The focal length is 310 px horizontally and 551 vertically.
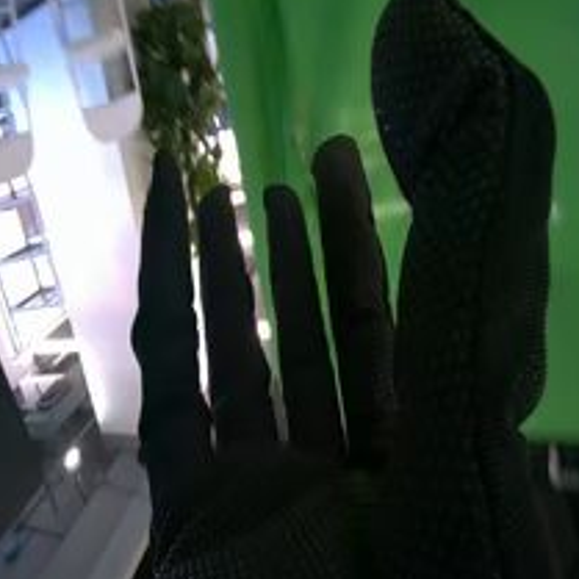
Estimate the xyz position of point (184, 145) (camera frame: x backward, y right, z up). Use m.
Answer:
(-2.574, -0.875, 0.673)

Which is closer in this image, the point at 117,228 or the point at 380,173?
the point at 380,173

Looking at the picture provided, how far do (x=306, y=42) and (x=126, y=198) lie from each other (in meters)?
1.951

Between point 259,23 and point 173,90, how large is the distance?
1584mm

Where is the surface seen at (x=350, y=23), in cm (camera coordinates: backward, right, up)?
(-107.8, 21.1, 51.9)

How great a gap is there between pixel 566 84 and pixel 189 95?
7.569 ft

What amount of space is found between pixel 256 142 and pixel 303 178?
20.3 centimetres

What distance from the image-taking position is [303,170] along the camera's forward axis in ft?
4.079

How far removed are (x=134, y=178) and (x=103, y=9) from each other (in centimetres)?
71.4

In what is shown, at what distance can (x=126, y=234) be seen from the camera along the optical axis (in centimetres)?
257.3

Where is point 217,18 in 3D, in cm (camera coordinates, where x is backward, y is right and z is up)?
(-116.3, -27.2, 57.5)

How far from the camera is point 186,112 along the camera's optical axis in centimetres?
250.7

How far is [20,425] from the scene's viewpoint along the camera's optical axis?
67.2 cm

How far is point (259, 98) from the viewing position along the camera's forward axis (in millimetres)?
1204

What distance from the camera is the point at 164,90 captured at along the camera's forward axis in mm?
2486

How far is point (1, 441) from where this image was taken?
0.635m

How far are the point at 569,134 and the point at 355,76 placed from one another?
0.647 meters

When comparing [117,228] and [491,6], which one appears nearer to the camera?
[491,6]

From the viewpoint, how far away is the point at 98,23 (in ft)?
7.501

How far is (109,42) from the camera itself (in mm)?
2258
